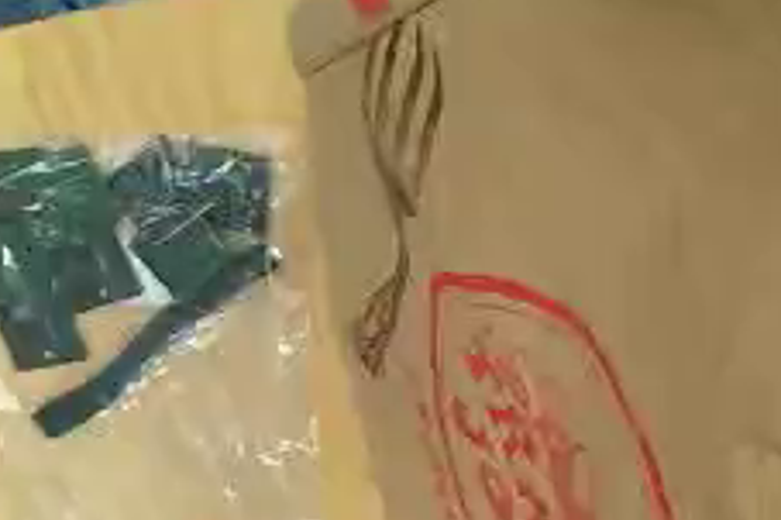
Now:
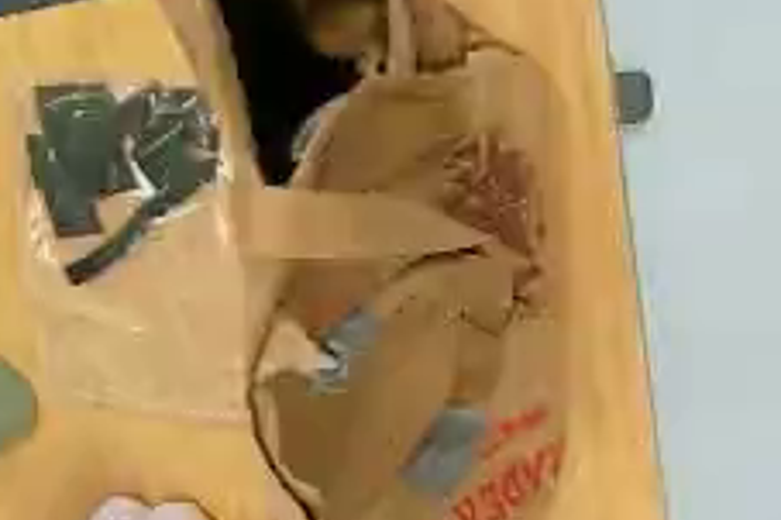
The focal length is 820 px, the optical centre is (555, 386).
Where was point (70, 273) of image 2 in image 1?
[41, 420]
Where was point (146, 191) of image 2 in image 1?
[156, 298]
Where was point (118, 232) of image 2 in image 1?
[115, 358]
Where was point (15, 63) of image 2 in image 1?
out of view
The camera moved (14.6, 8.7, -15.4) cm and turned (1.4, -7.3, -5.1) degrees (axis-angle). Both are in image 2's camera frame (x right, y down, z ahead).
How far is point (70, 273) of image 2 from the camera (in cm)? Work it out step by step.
Match in image 1: (41, 420)
Lens distortion: small
Corrected for the turn = (41, 420) rotated by (-1.4, 7.3, 5.1) degrees = (174, 399)
Shift in y = 399 - 273 = 126 px
Pixels from centre = 399 - 386 = 13 px
Depth = (focal length * move down - pixels from centre * move ahead) / shift = (820 * 8.7 - 13 * (-15.4)) / 126 = (7134 - (-200.2)) / 126 = 7334.2 / 126 = 58.2 cm
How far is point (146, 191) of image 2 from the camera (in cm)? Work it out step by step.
Match in image 1: (156, 298)
Lens distortion: small
Corrected for the turn = (156, 298) rotated by (-1.4, 7.3, 5.1) degrees = (287, 293)
Shift in x = 287 - 146 = 141 px
Pixels from centre = 287 - 555 = -268 px
Depth = (focal length * move right - pixels from centre * move ahead) / shift = (820 * 14.6 - (-268) * (-15.4)) / 141 = (11972 - 4127.2) / 141 = 7844.8 / 141 = 55.6 cm
